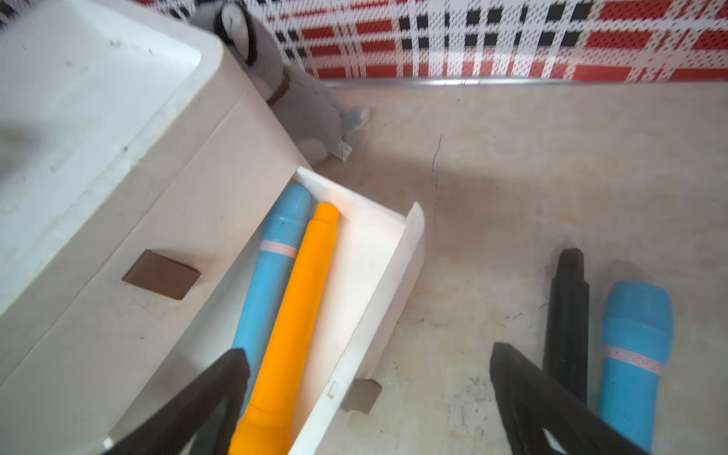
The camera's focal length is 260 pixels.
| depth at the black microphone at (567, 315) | 25.0 cm |
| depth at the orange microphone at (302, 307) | 22.8 cm |
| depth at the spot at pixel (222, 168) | 18.1 cm |
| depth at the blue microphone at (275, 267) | 24.7 cm |
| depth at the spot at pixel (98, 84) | 21.4 cm |
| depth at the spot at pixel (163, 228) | 16.2 cm |
